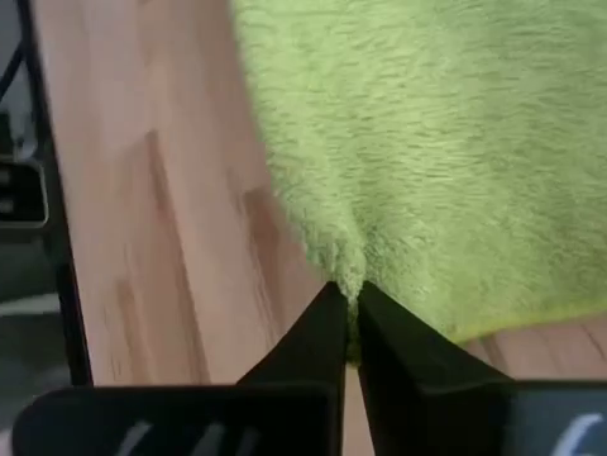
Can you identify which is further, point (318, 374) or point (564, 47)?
point (564, 47)

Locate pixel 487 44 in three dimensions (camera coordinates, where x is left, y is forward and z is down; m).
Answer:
(-0.059, 0.129, -0.058)

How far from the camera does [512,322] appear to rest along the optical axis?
12.3 cm

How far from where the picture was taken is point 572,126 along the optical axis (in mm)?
116

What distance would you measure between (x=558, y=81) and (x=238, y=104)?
126 mm

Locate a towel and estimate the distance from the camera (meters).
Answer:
(508, 152), 0.125 meters

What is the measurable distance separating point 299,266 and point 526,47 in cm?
10.9

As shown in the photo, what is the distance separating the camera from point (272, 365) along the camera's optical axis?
0.209 feet

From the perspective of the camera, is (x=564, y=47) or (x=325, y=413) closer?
(x=325, y=413)

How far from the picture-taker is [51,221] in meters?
0.251

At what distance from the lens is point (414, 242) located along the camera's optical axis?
0.436ft

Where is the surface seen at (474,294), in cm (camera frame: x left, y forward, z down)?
(-5.4, 12.7, 2.1)

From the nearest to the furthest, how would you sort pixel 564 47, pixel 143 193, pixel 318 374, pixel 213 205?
pixel 318 374
pixel 564 47
pixel 213 205
pixel 143 193

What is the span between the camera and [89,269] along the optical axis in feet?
0.802

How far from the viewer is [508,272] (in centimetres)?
12.4

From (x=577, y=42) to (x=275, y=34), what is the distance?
99 mm

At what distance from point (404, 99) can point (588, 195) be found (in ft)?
0.207

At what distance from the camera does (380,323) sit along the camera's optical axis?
0.079 m
